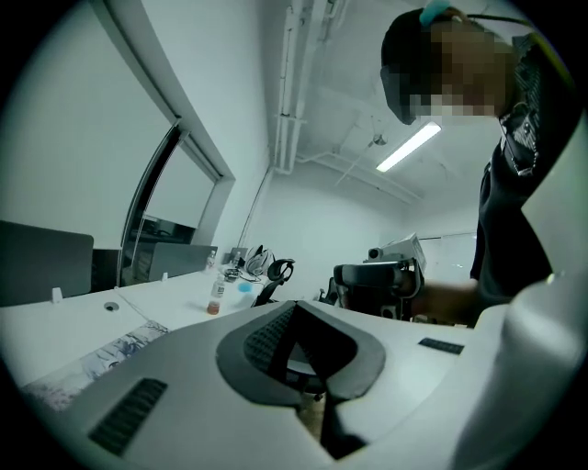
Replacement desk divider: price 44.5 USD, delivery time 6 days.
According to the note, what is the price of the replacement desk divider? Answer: The replacement desk divider costs 44.5 USD.
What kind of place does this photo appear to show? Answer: It appears to be an office or workspace with white walls and long white desks.
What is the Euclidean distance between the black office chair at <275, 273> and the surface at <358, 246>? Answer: 2.74 m
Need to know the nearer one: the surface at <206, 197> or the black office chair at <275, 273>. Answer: the black office chair at <275, 273>
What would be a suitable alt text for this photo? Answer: A fisheye view from a gripper shows a person in a dark top and cap leaning over at the right of a white-walled room.
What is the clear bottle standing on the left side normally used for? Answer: It is normally used for holding a drink.
